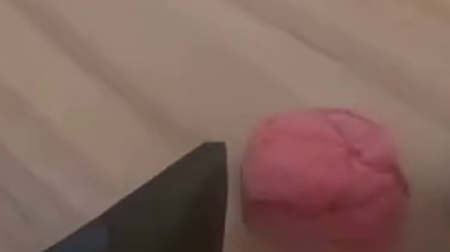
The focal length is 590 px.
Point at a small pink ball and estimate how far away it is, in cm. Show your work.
Location: (323, 182)
Edges: (242, 188), (407, 188)
Size in pixels = 407 - 242 = 165 px
Real size ≈ 3.1 cm
Depth = focal length * real size / size in pixels = 590 * 3.1 / 165 = 11.1 cm
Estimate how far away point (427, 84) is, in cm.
12.0
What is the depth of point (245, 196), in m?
0.109
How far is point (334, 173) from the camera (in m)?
0.105
